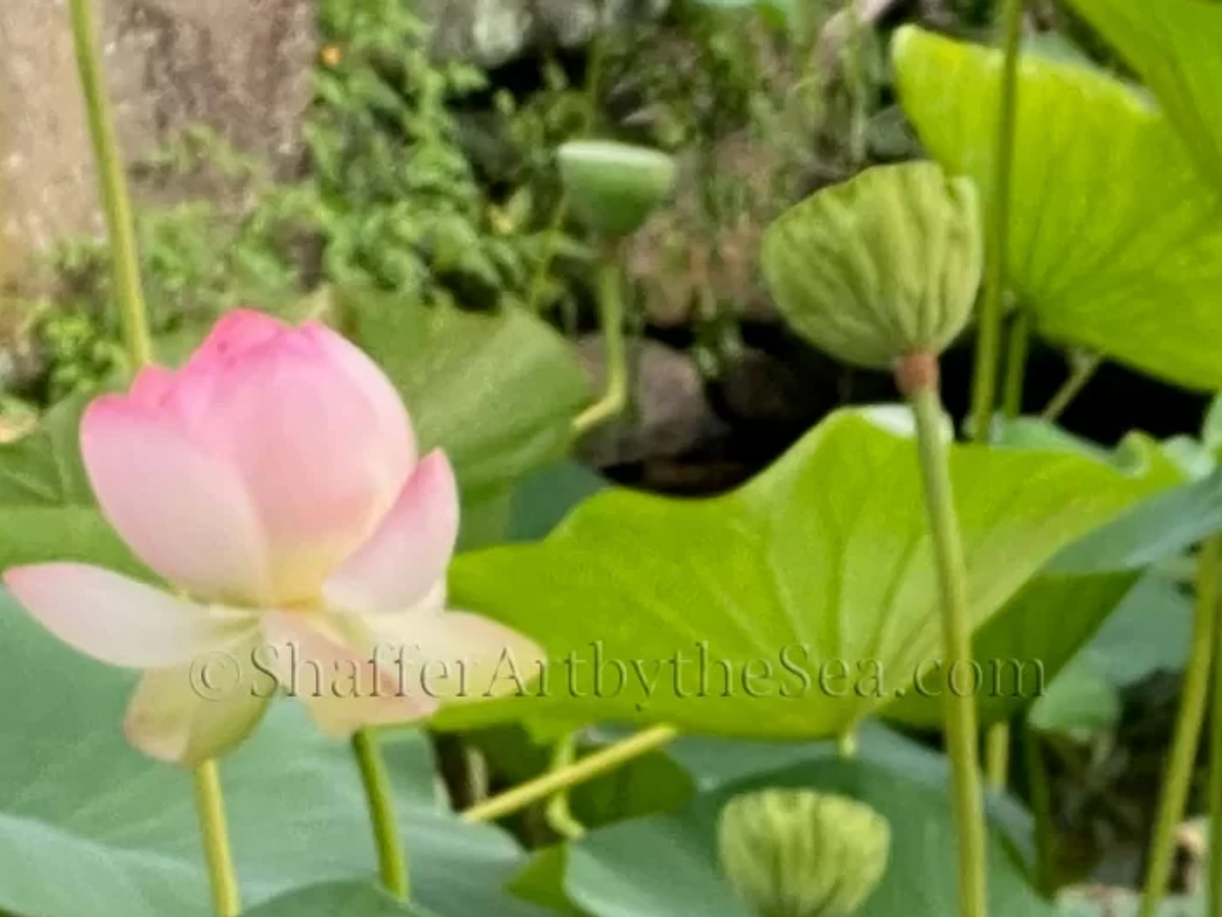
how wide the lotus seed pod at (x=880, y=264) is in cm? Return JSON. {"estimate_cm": 8}
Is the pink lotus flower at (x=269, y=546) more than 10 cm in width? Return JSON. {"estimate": true}
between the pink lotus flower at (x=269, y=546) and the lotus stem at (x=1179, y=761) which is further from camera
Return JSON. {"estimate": "lotus stem"}
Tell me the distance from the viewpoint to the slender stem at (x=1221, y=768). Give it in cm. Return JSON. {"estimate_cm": 164}
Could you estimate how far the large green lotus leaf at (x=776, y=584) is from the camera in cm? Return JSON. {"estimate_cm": 141}
